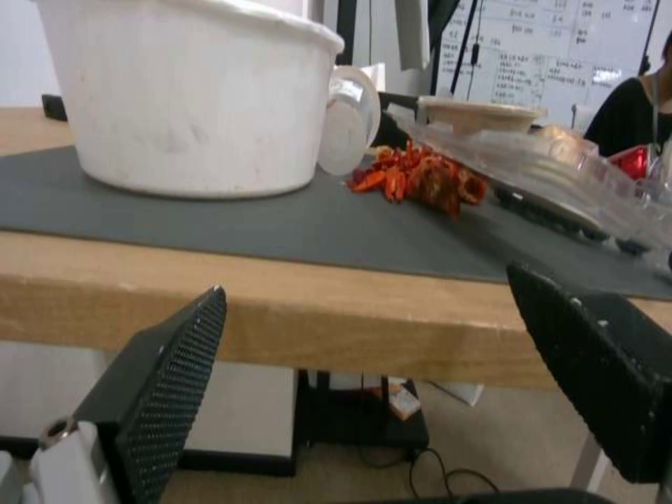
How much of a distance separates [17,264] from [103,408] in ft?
0.33

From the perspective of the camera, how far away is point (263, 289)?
136mm

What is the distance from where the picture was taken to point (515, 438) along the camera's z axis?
120.8 centimetres

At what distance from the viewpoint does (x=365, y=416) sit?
1.10 metres

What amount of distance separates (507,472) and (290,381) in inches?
29.20

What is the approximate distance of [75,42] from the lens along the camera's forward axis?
0.19 m

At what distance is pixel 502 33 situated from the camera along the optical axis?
235.1 cm

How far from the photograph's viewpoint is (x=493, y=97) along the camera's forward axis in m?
2.45

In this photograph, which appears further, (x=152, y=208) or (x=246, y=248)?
(x=152, y=208)

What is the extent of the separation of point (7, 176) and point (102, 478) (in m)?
0.25

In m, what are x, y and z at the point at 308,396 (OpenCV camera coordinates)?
(-0.094, 0.352, 1.139)

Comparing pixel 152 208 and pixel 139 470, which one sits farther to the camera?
pixel 152 208

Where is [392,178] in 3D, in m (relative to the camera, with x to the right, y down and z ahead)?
(0.049, -0.051, 0.301)

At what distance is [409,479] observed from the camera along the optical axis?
1.02 meters

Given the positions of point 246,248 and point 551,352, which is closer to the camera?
point 551,352

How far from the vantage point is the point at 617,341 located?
7.3 cm

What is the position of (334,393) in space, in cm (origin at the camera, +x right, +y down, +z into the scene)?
(-0.5, 35.0, 115.6)

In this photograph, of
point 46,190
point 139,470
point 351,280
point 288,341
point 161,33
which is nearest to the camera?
point 139,470

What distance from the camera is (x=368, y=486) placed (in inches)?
38.99

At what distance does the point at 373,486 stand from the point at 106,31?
3.389 feet

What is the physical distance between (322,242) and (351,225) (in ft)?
0.12

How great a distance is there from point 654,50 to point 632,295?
322.4cm

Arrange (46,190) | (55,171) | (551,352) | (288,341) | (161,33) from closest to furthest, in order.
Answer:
(551,352)
(288,341)
(161,33)
(46,190)
(55,171)
